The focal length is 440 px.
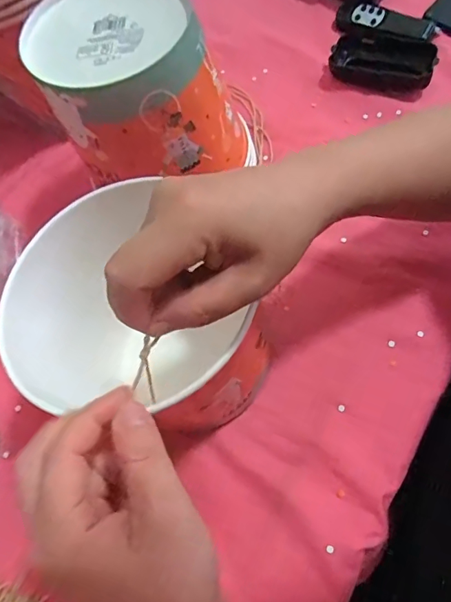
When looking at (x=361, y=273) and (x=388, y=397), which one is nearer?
(x=388, y=397)

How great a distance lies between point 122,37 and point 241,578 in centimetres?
41.4

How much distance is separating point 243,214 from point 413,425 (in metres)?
0.237

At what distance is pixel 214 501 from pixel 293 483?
6.4cm

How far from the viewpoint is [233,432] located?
1.191 ft

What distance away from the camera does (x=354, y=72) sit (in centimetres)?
48.7

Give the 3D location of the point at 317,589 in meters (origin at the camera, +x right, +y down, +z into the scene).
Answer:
(0.067, 0.210, 0.301)

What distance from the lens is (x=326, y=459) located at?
33.8 centimetres

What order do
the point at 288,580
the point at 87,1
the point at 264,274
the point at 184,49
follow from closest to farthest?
the point at 264,274 → the point at 288,580 → the point at 184,49 → the point at 87,1

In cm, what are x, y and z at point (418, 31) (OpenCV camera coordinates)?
(21.9, -29.9, 48.4)

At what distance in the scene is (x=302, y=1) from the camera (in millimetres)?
560

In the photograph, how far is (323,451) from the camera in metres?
0.340

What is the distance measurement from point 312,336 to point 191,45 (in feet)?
0.807

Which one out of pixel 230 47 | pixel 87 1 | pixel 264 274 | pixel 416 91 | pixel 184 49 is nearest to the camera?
pixel 264 274

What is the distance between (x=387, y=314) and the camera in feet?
1.227

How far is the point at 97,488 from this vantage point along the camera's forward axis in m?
0.235

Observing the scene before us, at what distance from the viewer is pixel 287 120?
489 mm

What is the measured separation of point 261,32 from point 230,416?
44.4 centimetres

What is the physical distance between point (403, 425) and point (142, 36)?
358mm

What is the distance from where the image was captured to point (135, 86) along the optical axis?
330 millimetres

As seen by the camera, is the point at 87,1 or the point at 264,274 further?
the point at 87,1

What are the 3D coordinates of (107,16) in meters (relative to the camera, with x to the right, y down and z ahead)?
(-0.086, -0.217, 0.374)

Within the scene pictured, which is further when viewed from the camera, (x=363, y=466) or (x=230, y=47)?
(x=230, y=47)
